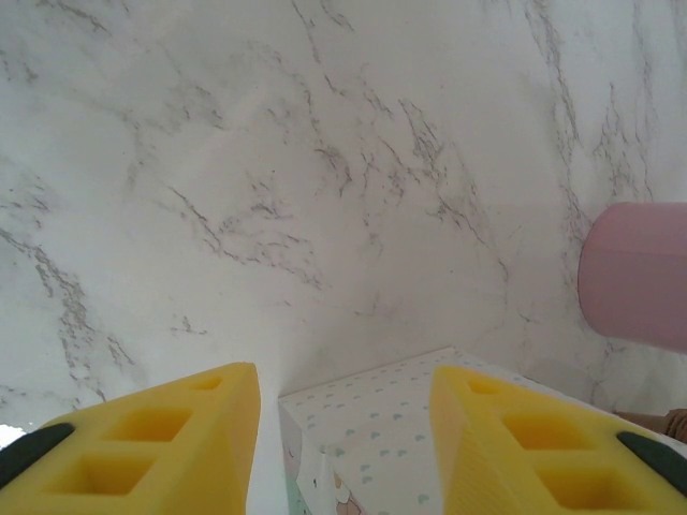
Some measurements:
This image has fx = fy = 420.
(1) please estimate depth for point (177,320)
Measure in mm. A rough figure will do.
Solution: 179
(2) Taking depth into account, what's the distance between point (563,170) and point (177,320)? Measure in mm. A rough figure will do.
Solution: 259
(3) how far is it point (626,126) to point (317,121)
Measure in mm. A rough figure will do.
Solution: 254
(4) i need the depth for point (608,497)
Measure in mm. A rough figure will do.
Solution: 57
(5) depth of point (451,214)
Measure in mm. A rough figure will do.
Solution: 242
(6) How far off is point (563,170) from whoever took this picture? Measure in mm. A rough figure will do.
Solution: 283
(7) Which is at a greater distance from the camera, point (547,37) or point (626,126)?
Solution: point (626,126)
